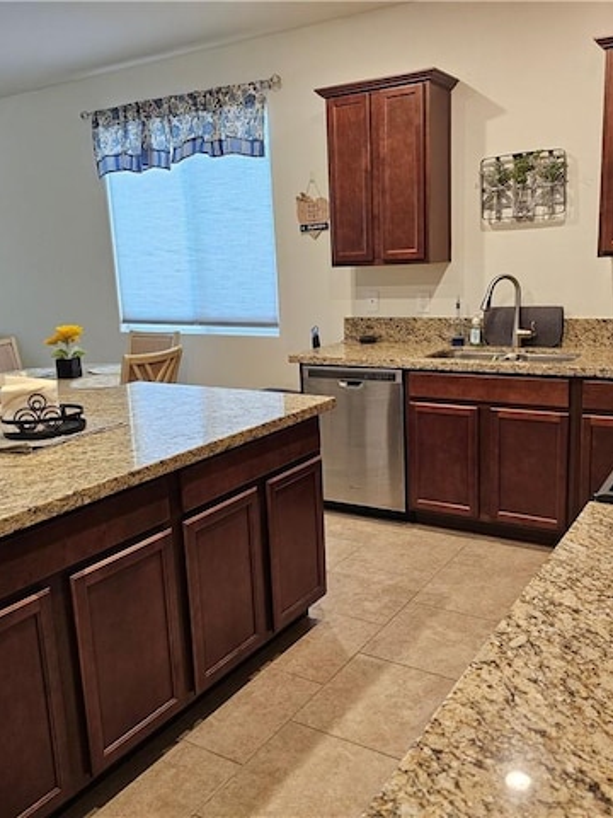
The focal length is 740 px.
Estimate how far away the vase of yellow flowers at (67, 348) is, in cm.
411.3
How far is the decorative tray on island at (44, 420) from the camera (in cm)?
227.5
